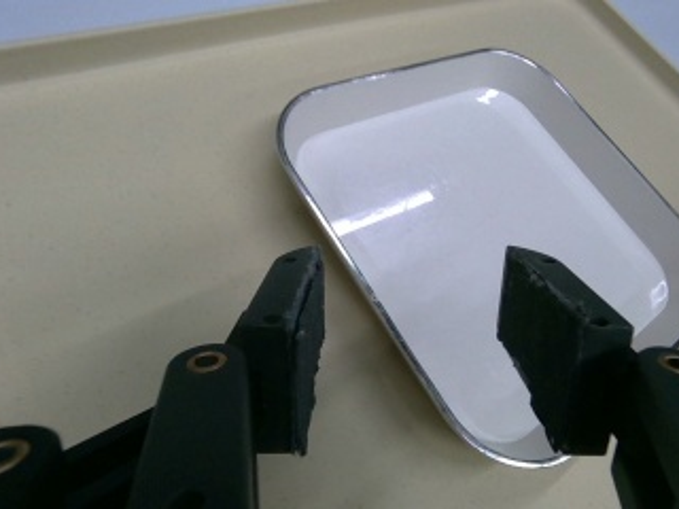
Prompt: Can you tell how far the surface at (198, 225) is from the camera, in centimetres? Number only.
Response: 16.6

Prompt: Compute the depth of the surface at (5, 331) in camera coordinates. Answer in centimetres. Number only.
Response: 13.6

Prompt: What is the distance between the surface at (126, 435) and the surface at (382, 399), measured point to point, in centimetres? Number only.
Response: 9.7

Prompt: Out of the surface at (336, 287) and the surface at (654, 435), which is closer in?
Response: surface at (654, 435)

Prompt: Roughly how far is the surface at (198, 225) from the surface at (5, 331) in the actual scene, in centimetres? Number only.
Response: 6.2

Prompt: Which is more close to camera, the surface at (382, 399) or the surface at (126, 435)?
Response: surface at (126, 435)

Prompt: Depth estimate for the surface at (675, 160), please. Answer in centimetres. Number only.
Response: 25.2

